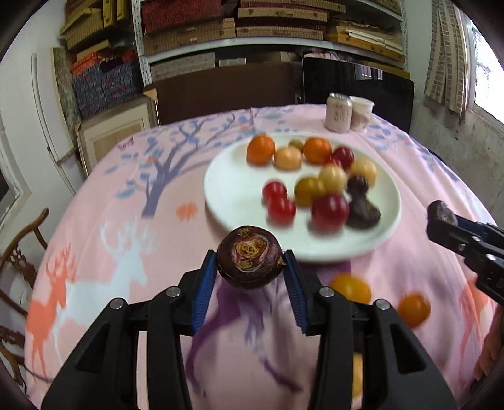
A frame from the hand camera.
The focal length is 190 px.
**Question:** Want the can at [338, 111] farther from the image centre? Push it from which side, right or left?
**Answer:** left

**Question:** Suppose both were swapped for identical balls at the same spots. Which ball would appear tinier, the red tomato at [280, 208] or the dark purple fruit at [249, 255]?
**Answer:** the red tomato

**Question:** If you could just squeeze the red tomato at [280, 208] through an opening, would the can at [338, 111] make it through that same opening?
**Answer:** no

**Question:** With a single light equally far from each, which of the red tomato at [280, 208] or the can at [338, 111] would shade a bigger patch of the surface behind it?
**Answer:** the can

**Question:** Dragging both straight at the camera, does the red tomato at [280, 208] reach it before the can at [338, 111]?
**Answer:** yes

